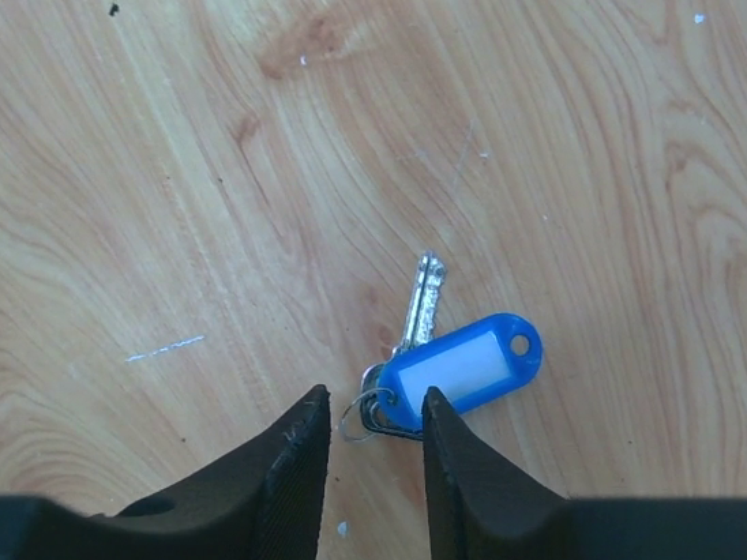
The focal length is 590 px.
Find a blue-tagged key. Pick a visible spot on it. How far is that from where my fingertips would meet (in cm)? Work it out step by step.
Where the fingertips would meet: pixel (374, 401), depth ≈ 14.9 cm
Blue-tagged key: pixel (477, 361), depth ≈ 15.9 cm
Ahead = object depth − fingertip depth = 15.9 − 14.9 = 1.0 cm
Right of the fingertips ≈ 2.7 cm
Down from the fingertips ≈ -0.9 cm
Straight-line distance = √(ahead² + right² + down²) = √(1.0² + 2.7² + (-0.9)²) = 3.0 cm
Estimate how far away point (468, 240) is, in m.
0.169
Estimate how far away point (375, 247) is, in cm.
16.8
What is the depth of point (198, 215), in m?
0.166
